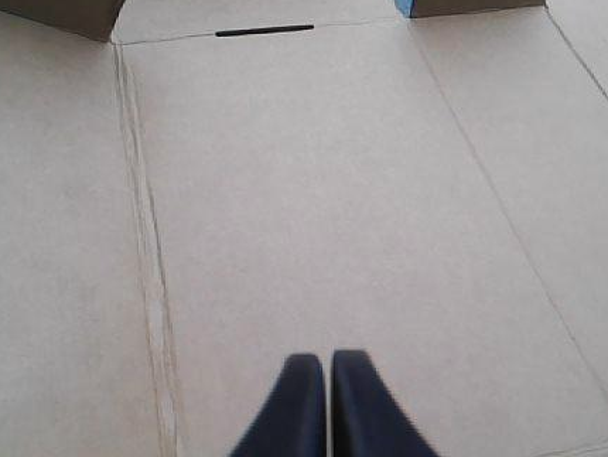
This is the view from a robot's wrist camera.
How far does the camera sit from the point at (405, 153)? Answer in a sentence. That's 37.6 cm.
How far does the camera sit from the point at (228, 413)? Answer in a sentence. That's 27.7 cm.
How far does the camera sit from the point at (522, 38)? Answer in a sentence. That's 45.1 cm.
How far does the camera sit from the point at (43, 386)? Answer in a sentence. That's 27.7 cm.
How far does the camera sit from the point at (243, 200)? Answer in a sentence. That's 34.5 cm.
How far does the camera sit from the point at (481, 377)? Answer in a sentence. That's 29.6 cm.
